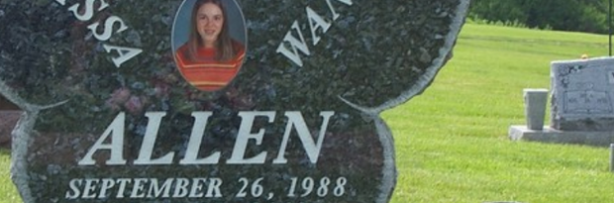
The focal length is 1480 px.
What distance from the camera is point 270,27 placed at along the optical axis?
16.8 ft

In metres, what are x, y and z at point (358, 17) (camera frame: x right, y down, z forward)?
(0.18, -0.29, 5.17)

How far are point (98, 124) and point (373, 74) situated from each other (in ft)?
3.20

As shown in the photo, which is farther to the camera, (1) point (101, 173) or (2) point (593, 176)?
(2) point (593, 176)

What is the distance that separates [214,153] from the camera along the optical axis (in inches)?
201

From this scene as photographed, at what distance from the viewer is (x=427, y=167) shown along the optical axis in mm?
11149

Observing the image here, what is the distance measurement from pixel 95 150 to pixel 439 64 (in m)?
1.24

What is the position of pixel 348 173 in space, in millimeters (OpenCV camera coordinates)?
(144, 253, 5207)

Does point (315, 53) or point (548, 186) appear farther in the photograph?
point (548, 186)

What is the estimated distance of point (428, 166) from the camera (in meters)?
11.2

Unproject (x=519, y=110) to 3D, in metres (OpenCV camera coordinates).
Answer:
(2.29, 0.10, 16.23)

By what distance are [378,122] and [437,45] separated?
340mm

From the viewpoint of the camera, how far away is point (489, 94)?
718 inches

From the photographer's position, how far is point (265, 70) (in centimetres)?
512

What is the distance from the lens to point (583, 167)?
11.3m

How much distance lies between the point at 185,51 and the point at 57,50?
0.44 meters

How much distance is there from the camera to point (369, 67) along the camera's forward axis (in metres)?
5.20

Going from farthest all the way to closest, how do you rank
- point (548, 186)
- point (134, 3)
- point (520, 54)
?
1. point (520, 54)
2. point (548, 186)
3. point (134, 3)

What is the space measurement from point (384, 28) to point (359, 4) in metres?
0.12

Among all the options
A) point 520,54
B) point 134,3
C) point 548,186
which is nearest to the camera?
point 134,3

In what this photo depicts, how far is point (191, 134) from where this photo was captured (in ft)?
16.7

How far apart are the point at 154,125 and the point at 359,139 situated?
2.37 feet
